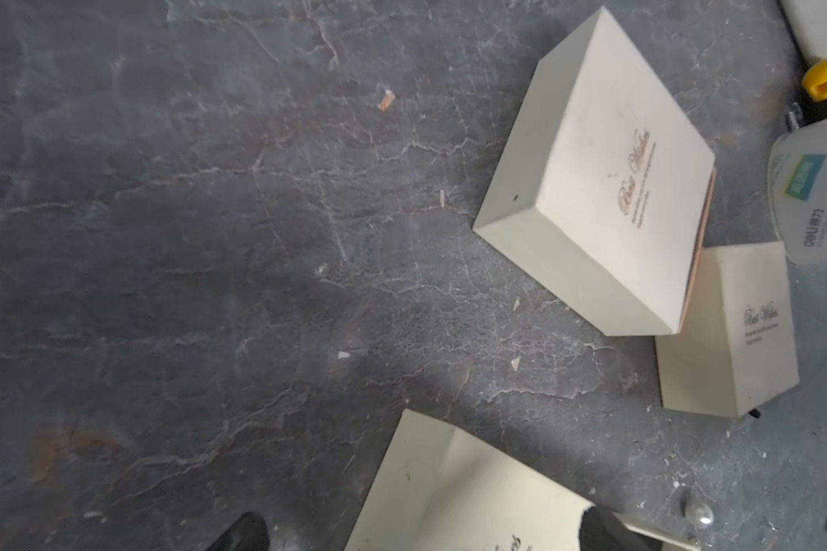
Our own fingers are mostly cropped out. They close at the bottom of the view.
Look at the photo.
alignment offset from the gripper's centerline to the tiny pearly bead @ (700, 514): 16 cm to the right, 10 cm down
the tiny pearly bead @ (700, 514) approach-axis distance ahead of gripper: 8 cm
